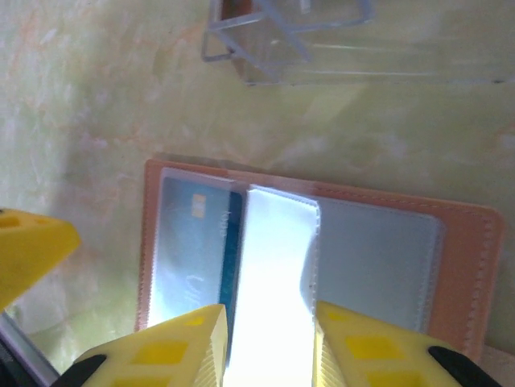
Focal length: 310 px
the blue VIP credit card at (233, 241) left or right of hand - Left
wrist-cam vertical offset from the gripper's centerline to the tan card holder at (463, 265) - Up by 1.3 cm
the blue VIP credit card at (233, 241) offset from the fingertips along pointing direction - 4.6 cm
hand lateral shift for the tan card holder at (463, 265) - Right by 6.0 cm
